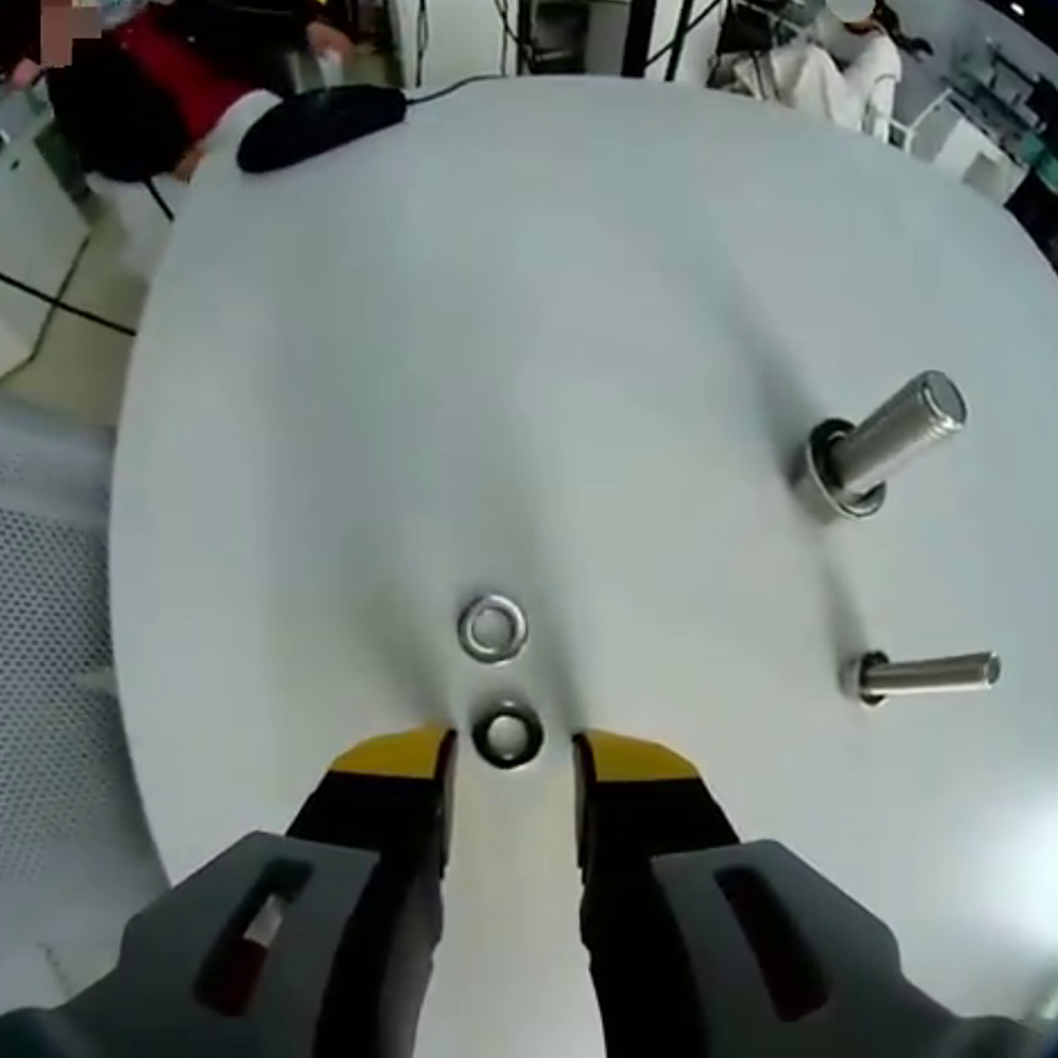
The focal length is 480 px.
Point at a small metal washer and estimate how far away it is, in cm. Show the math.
Position in the image: (488, 605)
Edge pixels: (492, 594), (492, 664)
Apparent size = 664 − 594 = 70 px
True size ≈ 1.9 cm
Distance from the camera = focal length × true size ÷ apparent size = 480 × 1.9 ÷ 70 = 13.0 cm
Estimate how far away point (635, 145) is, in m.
0.202
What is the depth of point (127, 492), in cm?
14.6
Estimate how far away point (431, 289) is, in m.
0.165
